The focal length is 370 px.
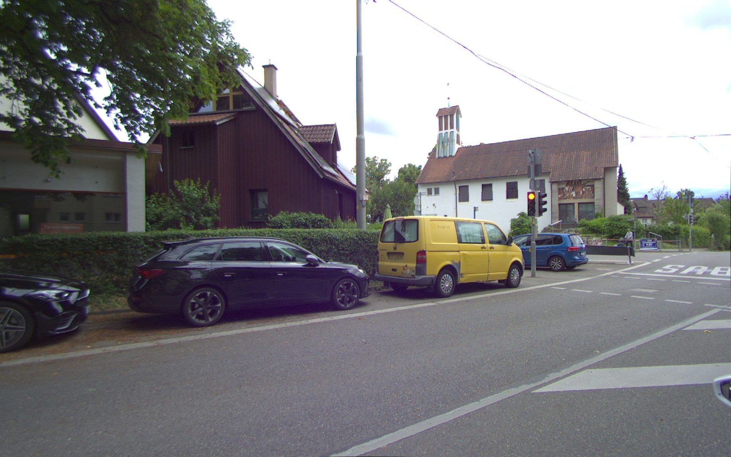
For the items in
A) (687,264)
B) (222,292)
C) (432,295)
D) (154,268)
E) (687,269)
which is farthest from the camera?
(687,264)

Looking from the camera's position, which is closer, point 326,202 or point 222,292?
point 222,292

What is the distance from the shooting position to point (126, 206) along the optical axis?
39.6ft

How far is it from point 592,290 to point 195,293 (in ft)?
30.5

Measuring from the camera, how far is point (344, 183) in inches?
730

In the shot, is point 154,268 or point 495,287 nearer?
point 154,268

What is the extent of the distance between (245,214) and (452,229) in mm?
10431

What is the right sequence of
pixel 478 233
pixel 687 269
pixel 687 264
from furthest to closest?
pixel 687 264, pixel 687 269, pixel 478 233

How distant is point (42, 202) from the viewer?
588 inches

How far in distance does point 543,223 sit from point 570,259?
2942 centimetres

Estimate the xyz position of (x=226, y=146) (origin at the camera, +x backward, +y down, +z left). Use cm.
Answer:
(-1617, -353, 610)

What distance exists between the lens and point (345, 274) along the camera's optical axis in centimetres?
795

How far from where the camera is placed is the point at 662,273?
13343mm

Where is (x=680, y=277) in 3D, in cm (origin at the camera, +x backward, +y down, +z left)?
(-1230, 144, -1024)

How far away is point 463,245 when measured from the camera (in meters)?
9.66

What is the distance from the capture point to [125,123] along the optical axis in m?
7.56

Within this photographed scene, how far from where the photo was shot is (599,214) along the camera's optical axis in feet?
128

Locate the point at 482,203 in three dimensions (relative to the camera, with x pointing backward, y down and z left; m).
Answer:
(-51.52, -3.60, -15.69)

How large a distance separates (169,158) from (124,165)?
13.0ft

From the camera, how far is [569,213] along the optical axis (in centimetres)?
4475

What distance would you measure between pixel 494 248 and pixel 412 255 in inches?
116

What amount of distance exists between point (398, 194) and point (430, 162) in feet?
125

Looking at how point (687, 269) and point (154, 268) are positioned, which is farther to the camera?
point (687, 269)
